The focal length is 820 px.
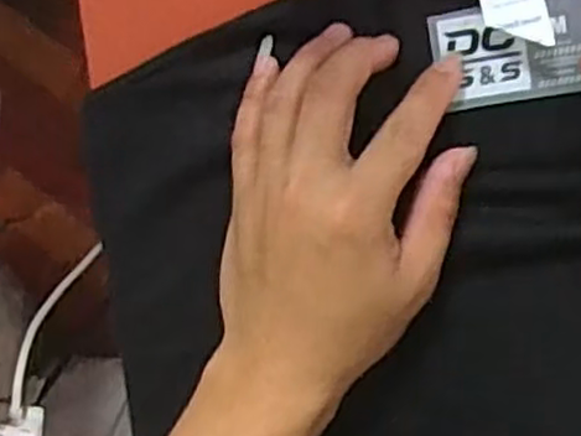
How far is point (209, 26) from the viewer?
381 millimetres

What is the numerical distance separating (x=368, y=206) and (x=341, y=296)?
3.7cm

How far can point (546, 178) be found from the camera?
14.02 inches

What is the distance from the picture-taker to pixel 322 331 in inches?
12.88

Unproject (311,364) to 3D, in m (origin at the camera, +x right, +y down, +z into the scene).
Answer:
(0.009, 0.059, 0.330)

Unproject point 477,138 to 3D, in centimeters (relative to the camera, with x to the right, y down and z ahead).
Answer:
(8.1, -3.4, 35.5)

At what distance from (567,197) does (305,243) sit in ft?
0.39

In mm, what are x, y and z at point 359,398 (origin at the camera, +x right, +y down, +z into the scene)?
(32, 83, 379)

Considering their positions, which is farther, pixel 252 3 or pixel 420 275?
pixel 252 3

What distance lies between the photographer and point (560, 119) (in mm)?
350

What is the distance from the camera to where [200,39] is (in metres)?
0.38

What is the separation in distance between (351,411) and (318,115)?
14.0cm

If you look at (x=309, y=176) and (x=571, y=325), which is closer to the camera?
(x=309, y=176)

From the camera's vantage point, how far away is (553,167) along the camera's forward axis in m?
0.35

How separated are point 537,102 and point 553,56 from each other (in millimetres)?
21

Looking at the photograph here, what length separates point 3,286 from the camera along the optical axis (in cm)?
131.5

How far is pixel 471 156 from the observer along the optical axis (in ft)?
1.15

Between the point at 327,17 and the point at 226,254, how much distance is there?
11.6 cm

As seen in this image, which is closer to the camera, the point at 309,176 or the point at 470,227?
the point at 309,176

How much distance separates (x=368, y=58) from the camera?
1.136 feet
